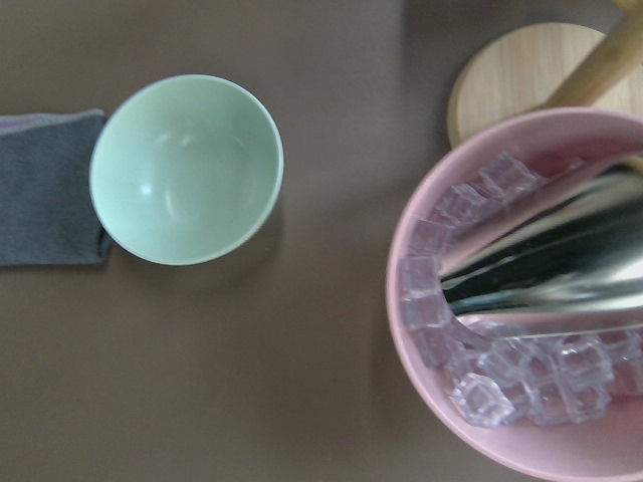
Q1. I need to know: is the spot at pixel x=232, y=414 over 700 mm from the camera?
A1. nope

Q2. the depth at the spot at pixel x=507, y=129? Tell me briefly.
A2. Approximately 270 mm.

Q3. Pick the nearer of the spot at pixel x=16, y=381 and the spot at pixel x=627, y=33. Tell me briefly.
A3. The spot at pixel x=627, y=33 sits closer.

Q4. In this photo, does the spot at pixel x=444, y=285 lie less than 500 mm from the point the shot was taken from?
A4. yep

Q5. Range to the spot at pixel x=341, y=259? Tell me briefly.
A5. Maybe 359 mm.

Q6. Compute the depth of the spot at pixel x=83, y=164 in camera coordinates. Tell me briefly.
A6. I'd say 384 mm.

